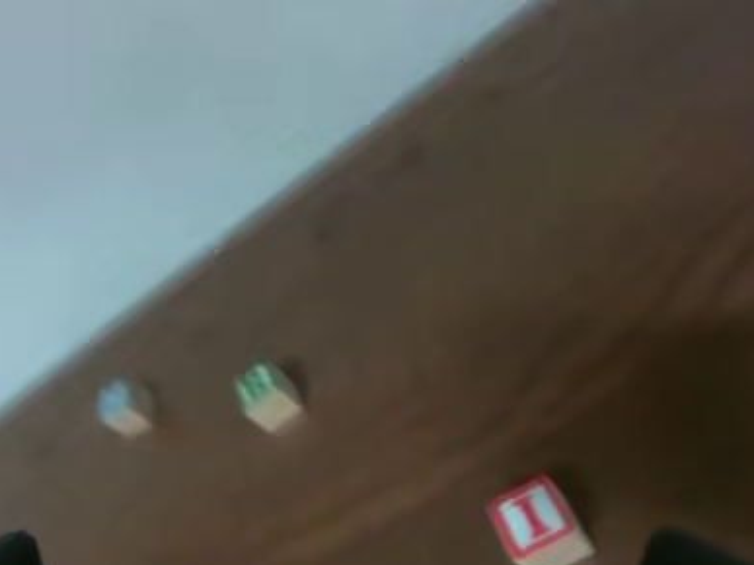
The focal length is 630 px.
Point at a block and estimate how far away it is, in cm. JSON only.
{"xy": [544, 542], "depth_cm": 26.8}
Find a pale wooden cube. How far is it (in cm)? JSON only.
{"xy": [125, 400], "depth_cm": 49.8}
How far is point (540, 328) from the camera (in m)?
0.36
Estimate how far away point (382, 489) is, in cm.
36.3
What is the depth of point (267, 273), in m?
0.54
